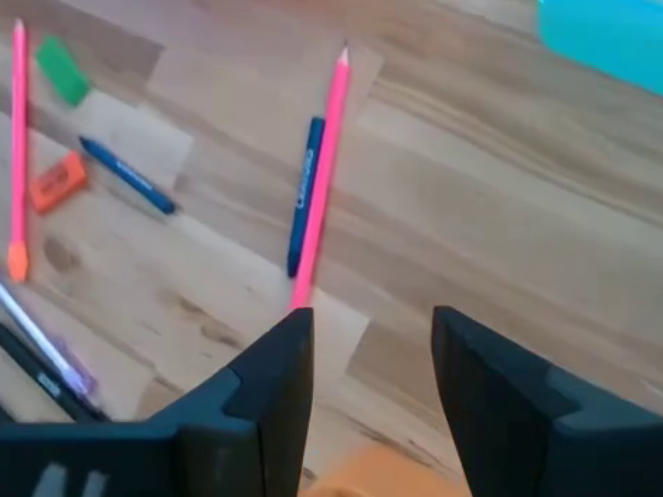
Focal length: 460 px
[request] Depth reading at point 272,108 (centimetres)?
[reply] About 26.8 centimeters.
[request] In this picture, how far from the camera is point 658,244 (centimetres)?
[reply] About 20.7 centimeters.
[request] Quick one: depth of point 469,466 (centimetres)?
[reply] About 8.6 centimeters.
[request] How far off is point 507,112 from whoever took this picture (centimetres)?
[reply] About 23.0 centimeters.
[request] Report the depth value at point 330,232. [centimetres]
[reply] About 25.3 centimeters.
[request] Let me know the depth of point 323,111. [centimetres]
[reply] About 25.9 centimeters.
